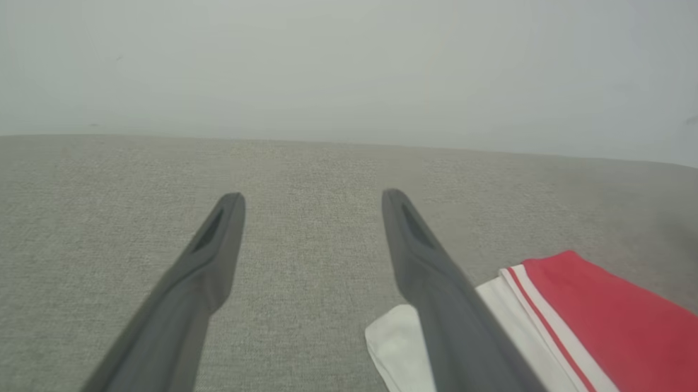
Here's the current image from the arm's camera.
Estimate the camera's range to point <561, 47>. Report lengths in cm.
Estimated at 56.2 centimeters.
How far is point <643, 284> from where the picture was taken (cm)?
It's about 27.7 centimeters away.
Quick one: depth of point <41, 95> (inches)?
About 18.7 inches from the camera.
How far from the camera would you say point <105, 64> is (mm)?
About 464 millimeters.
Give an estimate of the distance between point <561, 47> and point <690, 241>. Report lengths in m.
Looks like 0.363 meters.
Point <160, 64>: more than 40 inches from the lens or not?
no
